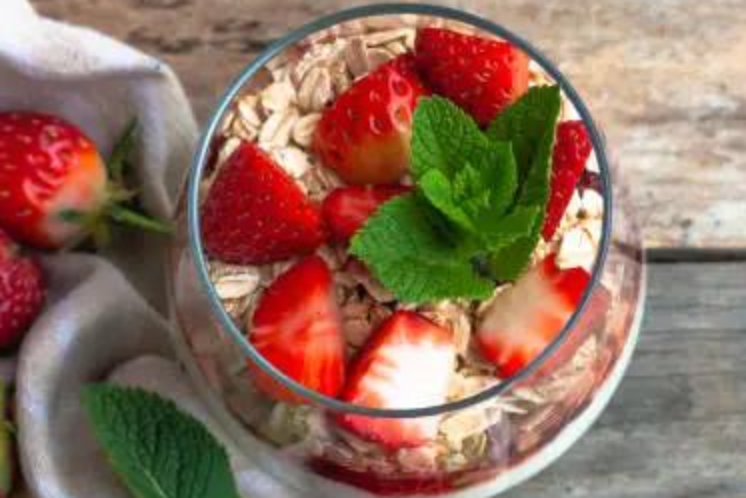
depth at the glass dessert cup at column 477, row 397: 36.5 cm
the glass rim at column 315, row 31 depth (from camera): 39.1 cm
measured depth of point column 703, row 227: 47.6 cm
direct distance the fresh strawberry at column 301, row 333–the glass rim at column 315, row 31: 6.2 cm
the green mint leaf at column 173, row 475 depth estimate: 42.3 cm
farther object (the mint sprig at column 467, row 201 | point column 701, row 319): Point column 701, row 319
